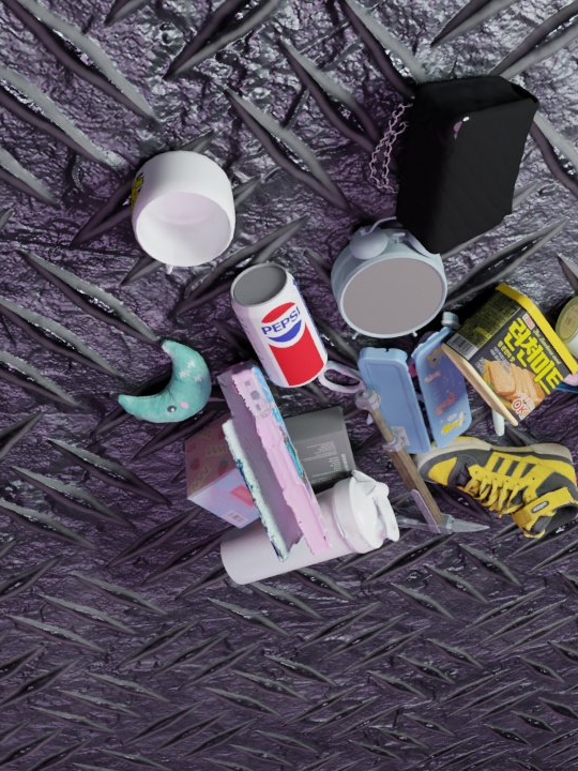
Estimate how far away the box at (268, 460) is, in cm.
111.7
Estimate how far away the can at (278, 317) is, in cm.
105.2
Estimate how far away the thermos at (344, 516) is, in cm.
123.7
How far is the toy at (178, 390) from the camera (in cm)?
110.4
